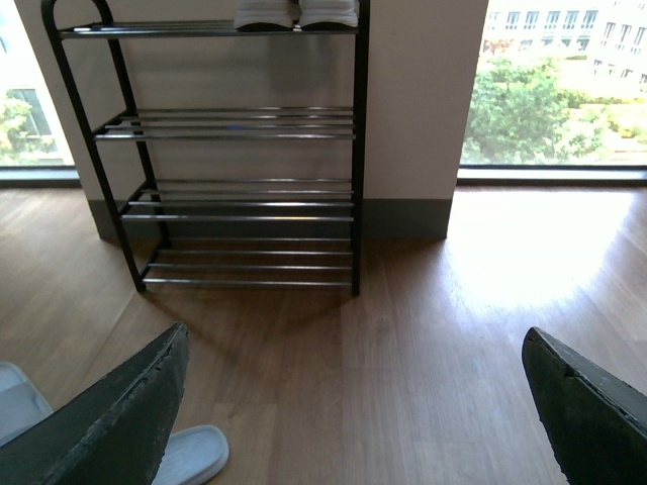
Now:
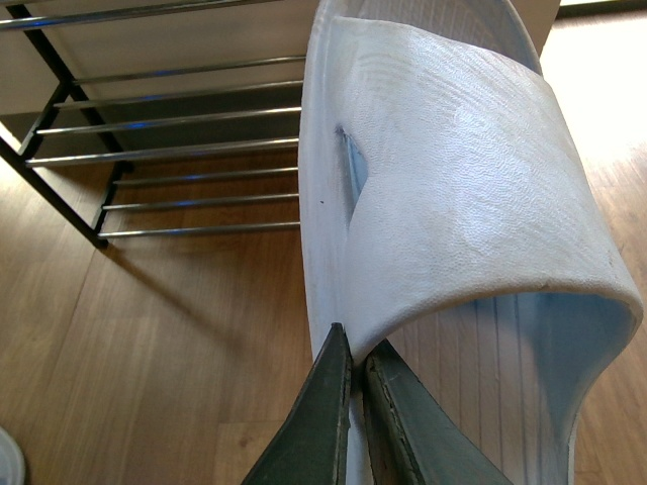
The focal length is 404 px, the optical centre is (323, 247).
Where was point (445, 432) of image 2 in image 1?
on the gripper
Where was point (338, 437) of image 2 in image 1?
on the gripper
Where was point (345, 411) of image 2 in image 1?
on the gripper
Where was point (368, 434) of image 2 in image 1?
on the gripper
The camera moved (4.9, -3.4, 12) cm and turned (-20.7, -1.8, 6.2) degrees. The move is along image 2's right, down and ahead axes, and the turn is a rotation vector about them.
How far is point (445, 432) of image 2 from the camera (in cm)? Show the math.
Same point in image 1: it moves with the camera, so can't triangulate
Depth by eye ≈ 6.3 cm
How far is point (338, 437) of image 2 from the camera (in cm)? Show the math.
Same point in image 1: it moves with the camera, so can't triangulate
Depth by eye ≈ 6.3 cm
